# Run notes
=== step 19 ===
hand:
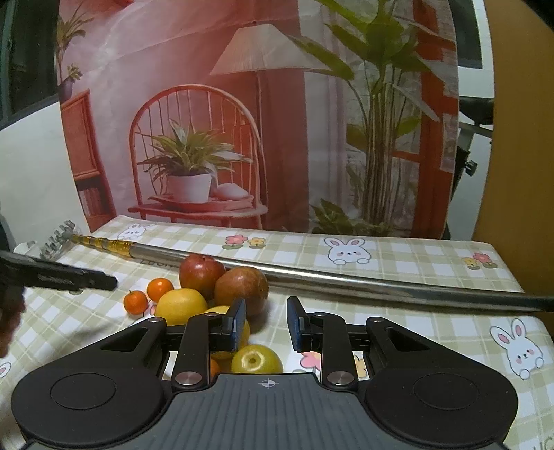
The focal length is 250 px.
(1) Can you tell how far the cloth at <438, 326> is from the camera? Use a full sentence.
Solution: The cloth at <438, 326> has a depth from the camera of 25.0 cm.
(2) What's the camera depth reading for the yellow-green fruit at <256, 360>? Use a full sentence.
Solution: The z-distance from the camera to the yellow-green fruit at <256, 360> is 20.9 cm.
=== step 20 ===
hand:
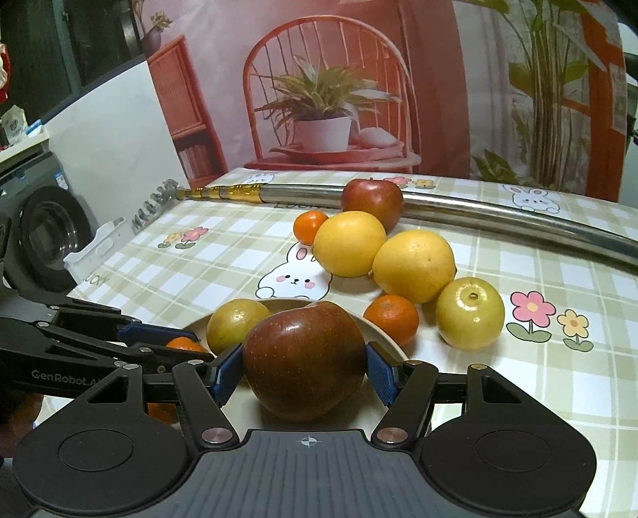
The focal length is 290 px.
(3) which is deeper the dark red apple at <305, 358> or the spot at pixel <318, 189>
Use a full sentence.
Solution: Given the dark red apple at <305, 358> and the spot at pixel <318, 189>, the farther one from the lens is the spot at pixel <318, 189>.
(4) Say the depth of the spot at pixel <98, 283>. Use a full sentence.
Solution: In camera coordinates, the spot at pixel <98, 283> has a depth of 37.0 cm.
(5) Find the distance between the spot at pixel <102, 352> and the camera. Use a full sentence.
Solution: The distance from the camera to the spot at pixel <102, 352> comes out to 12.0 cm.
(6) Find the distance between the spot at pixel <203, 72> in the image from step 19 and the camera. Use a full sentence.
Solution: The scene depth at the spot at pixel <203, 72> in the image from step 19 is 52.7 cm.
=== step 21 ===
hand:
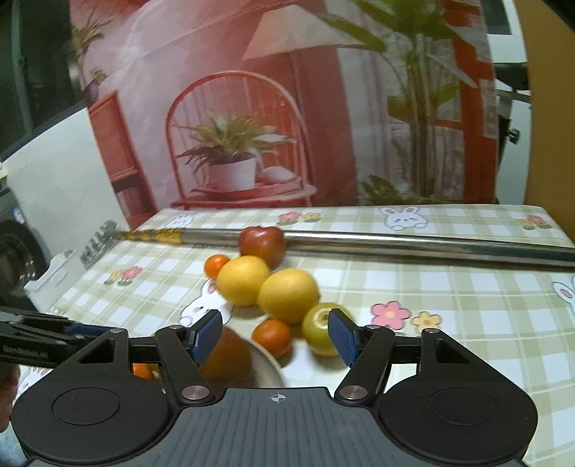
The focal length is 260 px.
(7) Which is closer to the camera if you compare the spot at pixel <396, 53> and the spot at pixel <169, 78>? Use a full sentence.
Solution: Of the spot at pixel <396, 53> and the spot at pixel <169, 78>, the camera is closer to the spot at pixel <396, 53>.
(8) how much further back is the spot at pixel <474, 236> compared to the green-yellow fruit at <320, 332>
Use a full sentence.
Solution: The camera's distance to the spot at pixel <474, 236> is greater than its distance to the green-yellow fruit at <320, 332> by 9.9 cm.
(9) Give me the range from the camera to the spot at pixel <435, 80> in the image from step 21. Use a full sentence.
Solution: The camera sees the spot at pixel <435, 80> in the image from step 21 at a depth of 43.3 cm.
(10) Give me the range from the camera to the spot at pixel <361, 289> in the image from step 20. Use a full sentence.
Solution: Relative to the camera, the spot at pixel <361, 289> in the image from step 20 sits at a depth of 24.6 cm.
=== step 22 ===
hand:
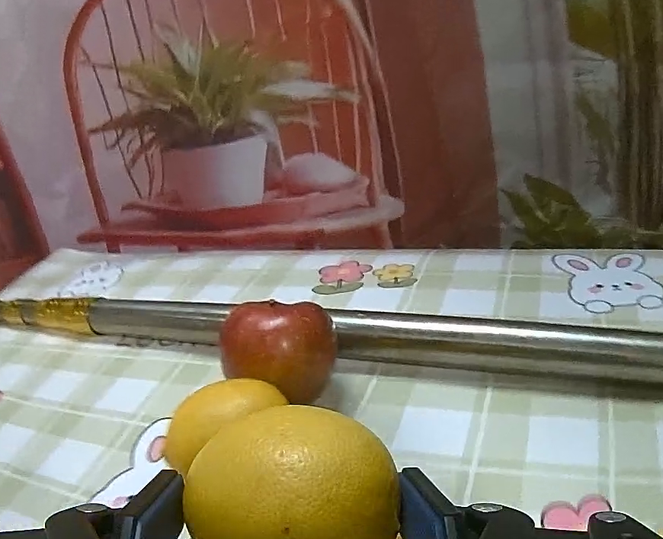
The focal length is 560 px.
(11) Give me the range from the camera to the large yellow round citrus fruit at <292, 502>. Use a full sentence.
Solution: In camera coordinates, the large yellow round citrus fruit at <292, 502> has a depth of 11.3 cm.
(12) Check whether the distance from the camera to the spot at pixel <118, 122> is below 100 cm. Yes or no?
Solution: Yes.
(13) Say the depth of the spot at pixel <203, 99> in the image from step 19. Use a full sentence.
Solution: The spot at pixel <203, 99> in the image from step 19 lies at roughly 56.8 cm from the camera.
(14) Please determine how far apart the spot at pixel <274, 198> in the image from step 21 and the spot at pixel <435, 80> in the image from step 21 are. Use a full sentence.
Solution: Measured point to point, the spot at pixel <274, 198> in the image from step 21 and the spot at pixel <435, 80> in the image from step 21 are 53.0 cm apart.
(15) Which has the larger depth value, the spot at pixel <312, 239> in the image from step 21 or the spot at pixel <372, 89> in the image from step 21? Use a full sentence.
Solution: Of the spot at pixel <312, 239> in the image from step 21 and the spot at pixel <372, 89> in the image from step 21, the more distant from the viewpoint is the spot at pixel <372, 89> in the image from step 21.
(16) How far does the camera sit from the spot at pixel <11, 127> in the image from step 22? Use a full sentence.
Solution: The spot at pixel <11, 127> in the image from step 22 is at a depth of 72.1 cm.
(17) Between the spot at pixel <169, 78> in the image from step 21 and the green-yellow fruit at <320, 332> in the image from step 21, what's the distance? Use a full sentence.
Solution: The estimated distance from the green-yellow fruit at <320, 332> in the image from step 21 to the spot at pixel <169, 78> in the image from step 21 is 74.2 cm.
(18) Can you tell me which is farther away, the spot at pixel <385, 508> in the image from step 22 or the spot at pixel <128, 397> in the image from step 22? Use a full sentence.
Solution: For the spot at pixel <385, 508> in the image from step 22 versus the spot at pixel <128, 397> in the image from step 22, the deeper object is the spot at pixel <128, 397> in the image from step 22.
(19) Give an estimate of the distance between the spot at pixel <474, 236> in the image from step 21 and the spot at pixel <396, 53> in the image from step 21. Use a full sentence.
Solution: In the real scene, the spot at pixel <474, 236> in the image from step 21 and the spot at pixel <396, 53> in the image from step 21 are separated by 43.4 cm, point to point.
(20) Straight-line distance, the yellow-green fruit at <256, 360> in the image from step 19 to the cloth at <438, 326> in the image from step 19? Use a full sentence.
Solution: The yellow-green fruit at <256, 360> in the image from step 19 and the cloth at <438, 326> in the image from step 19 sit about 22.2 cm from each other.
